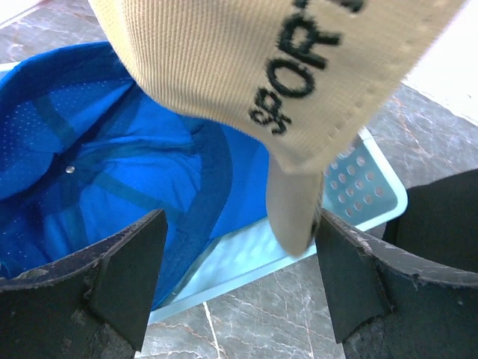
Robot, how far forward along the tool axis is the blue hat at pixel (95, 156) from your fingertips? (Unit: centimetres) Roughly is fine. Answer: 11cm.
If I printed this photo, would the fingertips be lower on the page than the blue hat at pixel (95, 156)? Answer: Yes.
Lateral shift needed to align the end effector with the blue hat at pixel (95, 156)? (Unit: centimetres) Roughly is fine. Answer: Left by 14cm.
